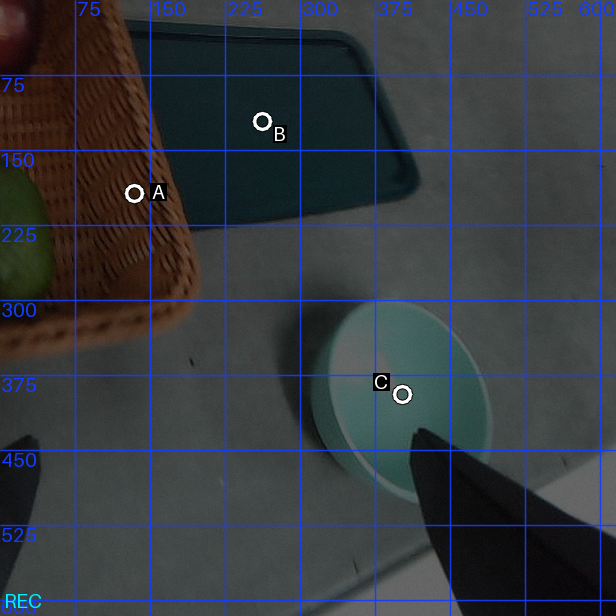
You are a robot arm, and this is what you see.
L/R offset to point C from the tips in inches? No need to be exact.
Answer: 5 in right
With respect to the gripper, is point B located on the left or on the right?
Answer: Right
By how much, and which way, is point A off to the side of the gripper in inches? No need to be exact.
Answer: 2 in left
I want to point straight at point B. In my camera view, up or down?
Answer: Up
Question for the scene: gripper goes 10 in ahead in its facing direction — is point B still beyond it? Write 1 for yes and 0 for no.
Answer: 1
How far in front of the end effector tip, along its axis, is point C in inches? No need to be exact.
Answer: Roughly 10 in
